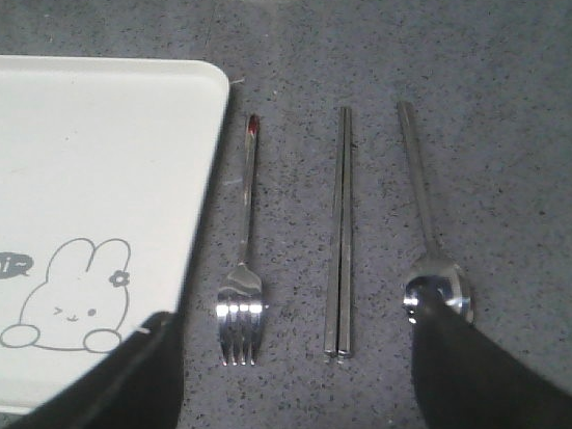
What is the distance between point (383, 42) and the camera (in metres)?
0.419

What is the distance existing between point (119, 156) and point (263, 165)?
0.331 ft

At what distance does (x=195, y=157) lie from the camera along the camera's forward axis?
0.353m

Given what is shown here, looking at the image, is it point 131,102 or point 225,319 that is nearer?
point 225,319

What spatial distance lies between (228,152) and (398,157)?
11.7cm

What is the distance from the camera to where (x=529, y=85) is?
0.379 metres

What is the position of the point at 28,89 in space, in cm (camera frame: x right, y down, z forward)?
(-20.2, -9.8, 40.4)

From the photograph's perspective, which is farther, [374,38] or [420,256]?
[374,38]

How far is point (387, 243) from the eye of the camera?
1.004 ft

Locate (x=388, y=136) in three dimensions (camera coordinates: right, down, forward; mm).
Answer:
(72, -55, 357)

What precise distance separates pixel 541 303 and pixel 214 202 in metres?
0.200

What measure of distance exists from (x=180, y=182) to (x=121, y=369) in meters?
0.261

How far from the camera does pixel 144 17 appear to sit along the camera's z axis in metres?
0.459

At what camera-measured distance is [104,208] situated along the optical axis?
33.2 cm

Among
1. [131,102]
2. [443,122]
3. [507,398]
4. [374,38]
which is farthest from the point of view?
[374,38]

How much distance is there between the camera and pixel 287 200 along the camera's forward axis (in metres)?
0.329

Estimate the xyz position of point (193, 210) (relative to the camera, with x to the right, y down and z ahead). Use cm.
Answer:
(-5.7, -0.3, 31.4)

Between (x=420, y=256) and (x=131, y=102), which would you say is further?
(x=131, y=102)

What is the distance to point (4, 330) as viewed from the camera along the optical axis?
0.287 meters

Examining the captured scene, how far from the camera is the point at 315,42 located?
42.5 cm

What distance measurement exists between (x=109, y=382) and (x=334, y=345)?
0.194 meters

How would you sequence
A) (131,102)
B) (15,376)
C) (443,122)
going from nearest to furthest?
(15,376)
(443,122)
(131,102)

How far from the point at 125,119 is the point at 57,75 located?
0.083 m
